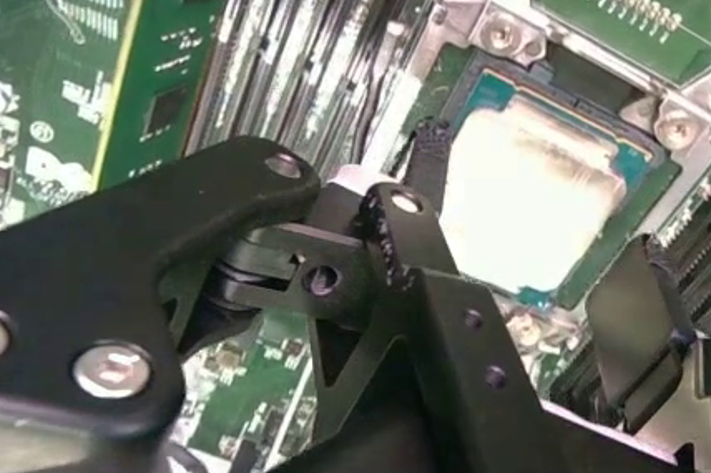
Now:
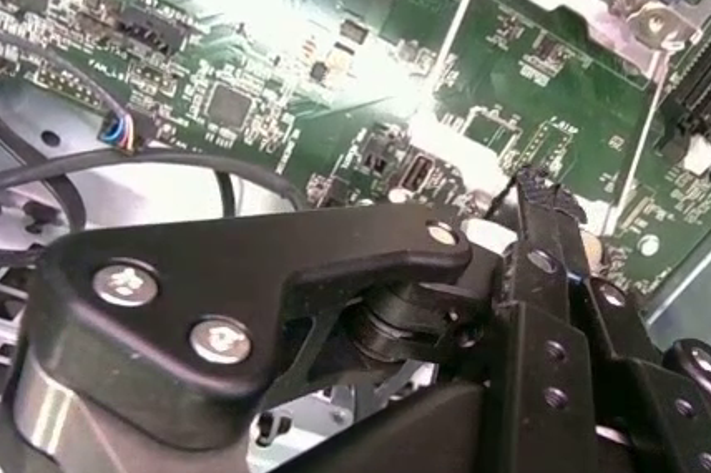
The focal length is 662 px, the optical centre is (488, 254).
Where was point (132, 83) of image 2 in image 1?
hidden
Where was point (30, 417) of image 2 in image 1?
out of view
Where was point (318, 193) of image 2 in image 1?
[232, 447]
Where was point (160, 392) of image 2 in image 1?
on the gripper
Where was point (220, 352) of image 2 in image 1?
on the gripper
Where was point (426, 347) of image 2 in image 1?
on the gripper
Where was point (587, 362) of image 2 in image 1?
on the gripper
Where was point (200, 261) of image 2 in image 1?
on the gripper
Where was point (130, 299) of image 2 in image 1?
on the gripper
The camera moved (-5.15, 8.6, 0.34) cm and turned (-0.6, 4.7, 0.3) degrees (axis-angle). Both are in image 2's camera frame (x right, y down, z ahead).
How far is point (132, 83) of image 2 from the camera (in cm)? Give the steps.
In image 1: hidden, so can't triangulate
Depth: about 19.4 cm
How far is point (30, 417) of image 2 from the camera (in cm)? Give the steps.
In image 1: out of view, so can't triangulate
Depth: about 7.0 cm
